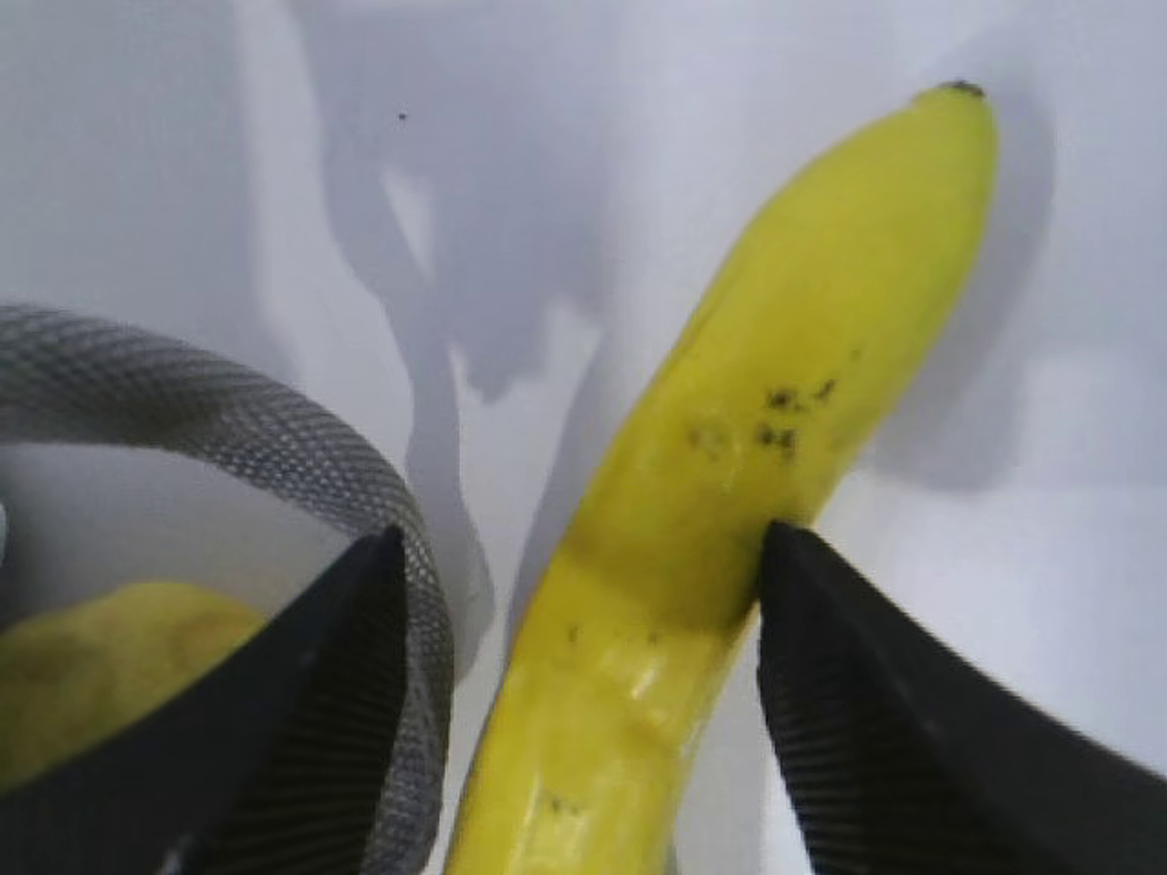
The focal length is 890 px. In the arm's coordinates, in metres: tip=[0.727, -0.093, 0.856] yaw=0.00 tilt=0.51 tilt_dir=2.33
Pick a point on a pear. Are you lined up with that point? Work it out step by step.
Pear: at (92, 658)
Going straight down, the gripper lands at: (605, 571)
Offset right in the image ≈ -0.085 m
Offset up in the image ≈ -0.019 m
Image right, in the arm's axes = (cos(yaw), sin(yaw)) = (cos(0.00), sin(0.00)) = (1.000, 0.000)
Image up, in the arm's axes = (-sin(yaw), cos(yaw)) = (0.000, 1.000)
Move = offset right × image right + offset up × image up = -0.085 × (1.000, 0.000) + (-0.019) × (0.000, 1.000) = (-0.085, -0.019) m
Target = tip + move = (0.727, -0.093) + (-0.085, -0.019) = (0.642, -0.112) m
Length of the move = √((-0.085)² + (-0.019)²) = 0.087 m
Lined up (within 0.02 m)? 0.087 ≥ 0.02, so no
